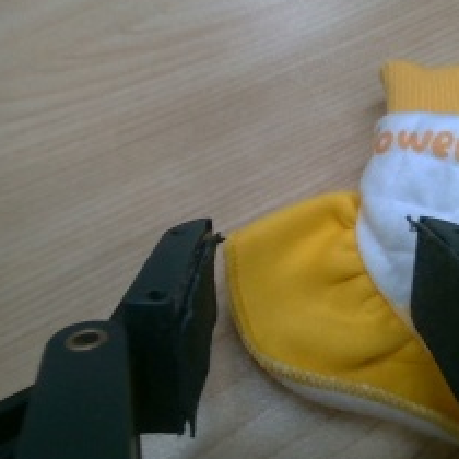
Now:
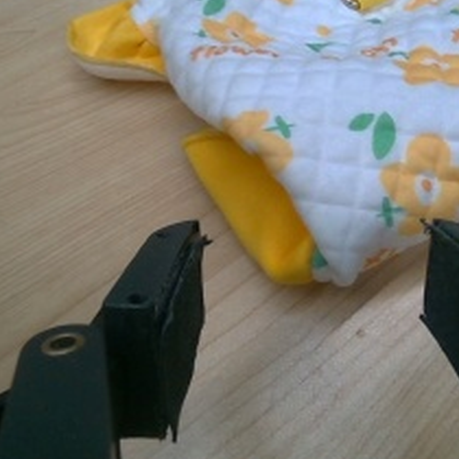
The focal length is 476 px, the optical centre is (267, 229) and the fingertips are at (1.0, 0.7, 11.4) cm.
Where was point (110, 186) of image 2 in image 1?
[164, 191]
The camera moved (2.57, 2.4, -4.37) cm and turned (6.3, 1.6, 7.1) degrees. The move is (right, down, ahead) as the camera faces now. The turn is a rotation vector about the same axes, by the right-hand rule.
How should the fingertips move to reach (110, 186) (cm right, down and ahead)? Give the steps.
Same point in image 1: (164, 191)
Lens distortion: small
Corrected for the turn = (164, 191) rotated by (-6.3, -1.6, -7.1) degrees = (149, 257)
Disparity in y = 257 - 186 = 71 px
Pixels from centre = 257 - 229 = 28 px
Depth = (focal length × move down - pixels from centre × move ahead) / disparity = (476 × 2.4 - 28 × (-4.37)) / 71 = (1142.4 - (-122.36)) / 71 = 1264.76 / 71 = 17.8 cm
Right of the camera = (x - centre x) × depth / focal length = (110 - 267) × 17.8 / 476 = -5.9 cm
Down from the camera = (y - centre y) × depth / focal length = (186 - 229) × 17.8 / 476 = -1.6 cm
From the fingertips = (right, down, depth) - fingertips = (-5.9, -1.6, 17.8) - (1.0, 0.7, 11.4) = (-6.9, -2.3, 6.4) cm
If I closed now, would that point be between the fingertips? no
